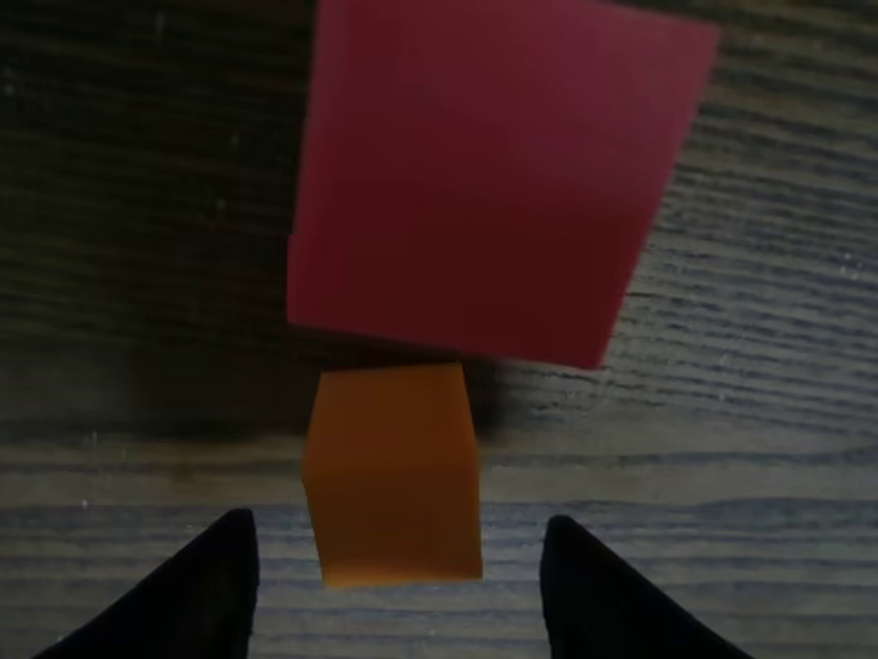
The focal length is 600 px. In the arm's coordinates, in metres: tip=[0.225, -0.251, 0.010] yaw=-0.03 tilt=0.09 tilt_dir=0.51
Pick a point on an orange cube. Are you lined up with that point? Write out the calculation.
Orange cube: at (394, 471)
Spot straight below the gripper: (392, 550)
Gap right in the image ≈ 0.000 m
Gap up in the image ≈ 0.019 m
Image right, in the arm's axes = (cos(yaw), sin(yaw)) = (cos(-0.03), sin(-0.03)) = (1.000, -0.030)
Image up, in the arm's axes = (-sin(yaw), cos(yaw)) = (0.030, 1.000)
Move = gap right × image right + gap up × image up = 0.000 × (1.000, -0.030) + 0.019 × (0.030, 1.000) = (0.001, 0.019) m
Goal = tip + move = (0.225, -0.251) + (0.001, 0.019) = (0.226, -0.232) m
Length of the move = √(0.001² + 0.019²) = 0.019 m
Lined up (within 0.02 m)? 0.019 < 0.02, so yes
